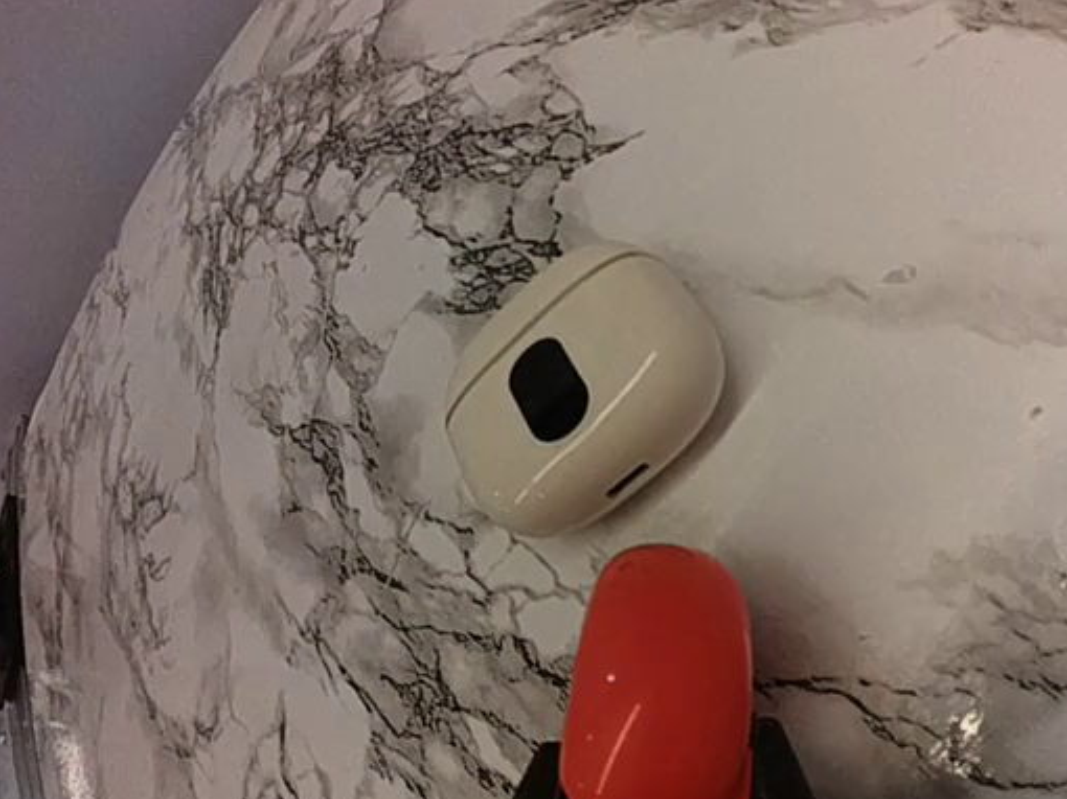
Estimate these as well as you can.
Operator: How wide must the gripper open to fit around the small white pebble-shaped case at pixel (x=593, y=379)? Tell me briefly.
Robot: Close to 5.2 cm.
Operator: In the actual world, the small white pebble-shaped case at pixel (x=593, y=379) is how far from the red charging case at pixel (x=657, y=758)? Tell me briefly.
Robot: My estimate is 6.3 cm.
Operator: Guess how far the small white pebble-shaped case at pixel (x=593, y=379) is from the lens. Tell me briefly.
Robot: Roughly 11.5 cm.
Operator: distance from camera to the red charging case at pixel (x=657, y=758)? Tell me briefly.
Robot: Close to 6.6 cm.
